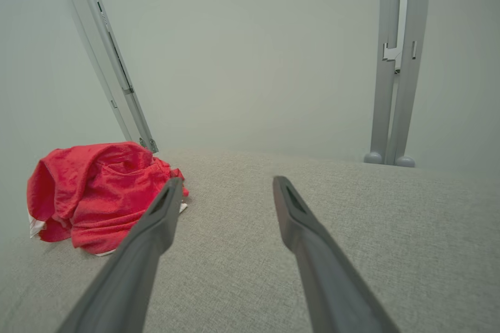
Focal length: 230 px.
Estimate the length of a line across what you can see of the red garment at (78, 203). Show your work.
True size: about 19.8 cm
Edges: (42, 240), (137, 143)
Apparent size = sqrt((137 - 42)^2 + (240 - 143)^2) = 136 px
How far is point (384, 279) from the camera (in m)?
0.179
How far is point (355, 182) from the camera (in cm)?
30.0
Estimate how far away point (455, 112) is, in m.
0.453
